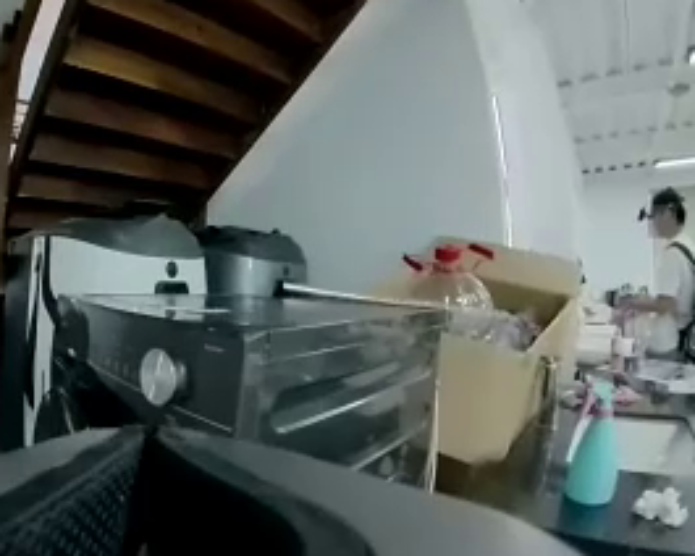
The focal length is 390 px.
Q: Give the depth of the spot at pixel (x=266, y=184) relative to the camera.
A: ~2.19 m.
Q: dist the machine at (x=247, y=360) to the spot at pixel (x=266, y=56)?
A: ~1.89 m.
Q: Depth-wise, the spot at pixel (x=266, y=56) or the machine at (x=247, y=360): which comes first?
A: The machine at (x=247, y=360).
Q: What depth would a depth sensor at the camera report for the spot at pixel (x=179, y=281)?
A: ~1.12 m.
